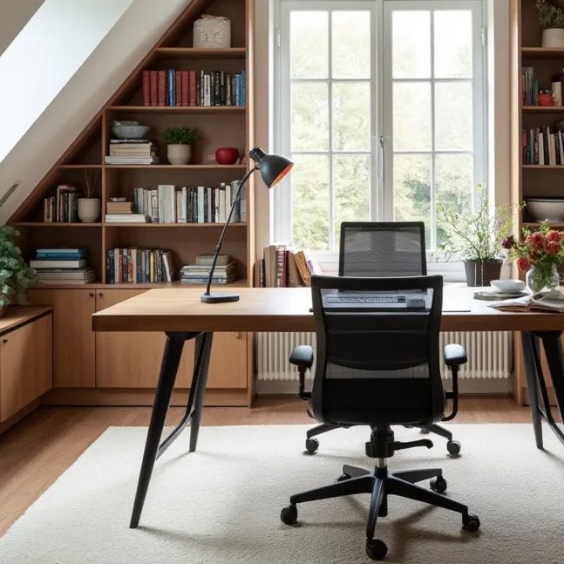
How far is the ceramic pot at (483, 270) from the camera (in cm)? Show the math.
Edges: (463, 264), (502, 264)
Physical span: about 20.3 cm
Apparent span = 502 - 463 = 39 px
Focal length: about 830 px
Distance = focal length * physical span / apparent span = 830 * 20.3 / 39 = 432.0 cm
